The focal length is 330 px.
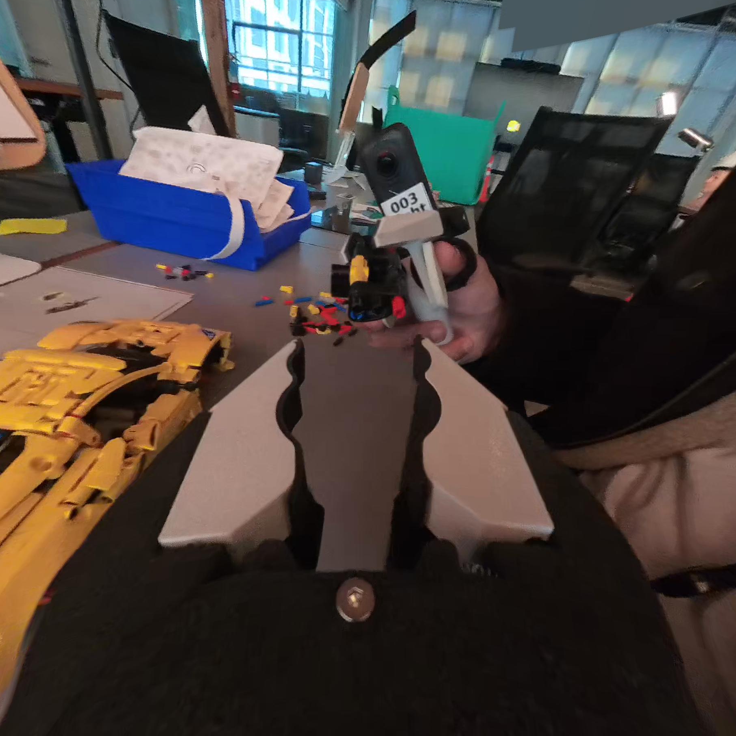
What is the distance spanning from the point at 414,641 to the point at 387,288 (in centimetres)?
11.5

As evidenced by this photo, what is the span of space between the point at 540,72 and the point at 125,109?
18.182 ft

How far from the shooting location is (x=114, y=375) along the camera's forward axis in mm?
193

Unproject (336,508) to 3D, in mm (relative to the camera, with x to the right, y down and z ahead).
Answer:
(-22, 94, 217)

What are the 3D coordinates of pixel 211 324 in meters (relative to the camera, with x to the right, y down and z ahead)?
(-0.178, -0.049, 0.369)

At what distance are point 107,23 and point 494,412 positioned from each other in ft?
4.970

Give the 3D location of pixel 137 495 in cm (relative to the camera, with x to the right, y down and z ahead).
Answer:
(-4.9, 2.7, 6.8)

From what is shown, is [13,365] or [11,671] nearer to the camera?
[11,671]

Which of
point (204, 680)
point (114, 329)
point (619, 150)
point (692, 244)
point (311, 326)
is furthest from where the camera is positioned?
point (619, 150)

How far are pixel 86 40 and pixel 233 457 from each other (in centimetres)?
547.3

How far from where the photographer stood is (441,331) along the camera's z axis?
24.3 centimetres

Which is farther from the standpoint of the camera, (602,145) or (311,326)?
(602,145)

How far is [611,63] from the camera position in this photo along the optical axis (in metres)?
4.818

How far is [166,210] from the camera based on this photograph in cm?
46.5

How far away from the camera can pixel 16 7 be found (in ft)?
9.256

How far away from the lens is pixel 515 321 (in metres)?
0.306

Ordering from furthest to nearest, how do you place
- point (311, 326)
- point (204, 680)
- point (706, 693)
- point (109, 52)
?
point (109, 52), point (311, 326), point (706, 693), point (204, 680)

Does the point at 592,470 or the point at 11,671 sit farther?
the point at 592,470

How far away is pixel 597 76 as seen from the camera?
4.928 metres

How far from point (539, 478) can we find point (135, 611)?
8.0 cm

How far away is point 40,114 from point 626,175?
2.288 metres

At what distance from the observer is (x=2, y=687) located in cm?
11.4

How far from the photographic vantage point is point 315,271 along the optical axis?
21.18 inches
